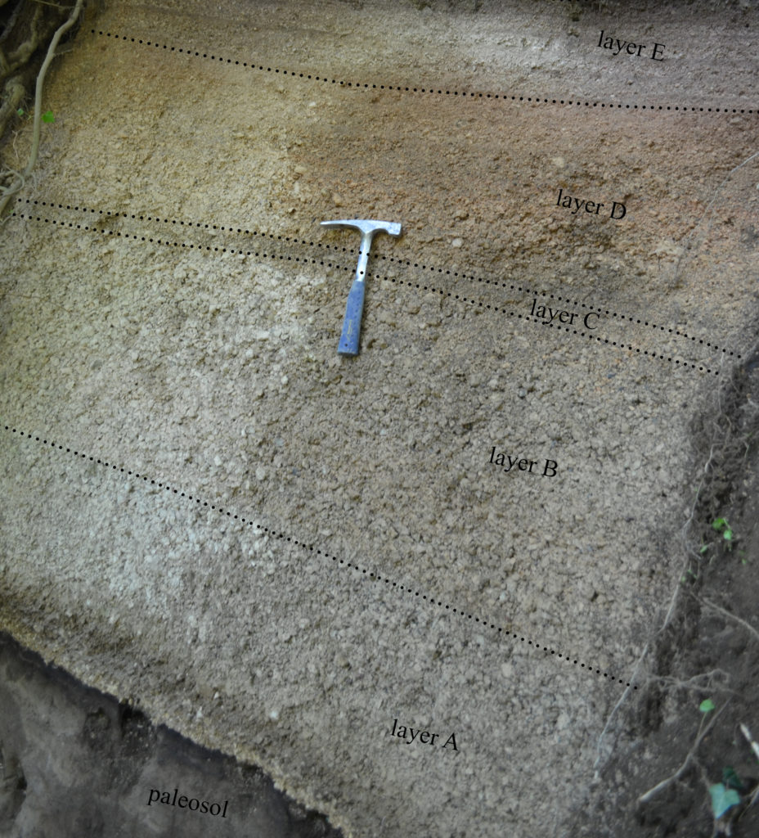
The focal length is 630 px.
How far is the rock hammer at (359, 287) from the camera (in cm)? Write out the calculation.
Edge pixels: (337, 219), (356, 355)
True span across the view ≈ 33.6 cm
Apparent span = √((356 − 337)² + (355 − 219)²) = 137 px
Depth = focal length × true span / apparent span = 630 × 33.6 / 137 = 154.5 cm
